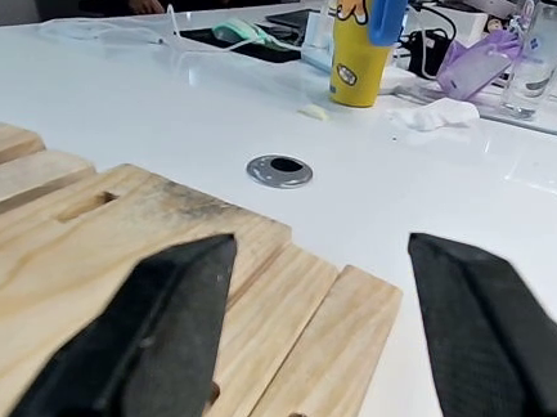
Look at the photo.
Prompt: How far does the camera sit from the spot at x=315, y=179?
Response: 34.4 cm

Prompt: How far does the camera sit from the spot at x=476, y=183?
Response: 36.9 cm

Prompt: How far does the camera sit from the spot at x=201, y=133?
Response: 40.3 cm

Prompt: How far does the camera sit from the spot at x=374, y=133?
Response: 46.0 cm

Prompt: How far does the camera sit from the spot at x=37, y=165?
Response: 26.6 cm

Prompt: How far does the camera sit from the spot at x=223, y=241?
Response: 9.7 cm

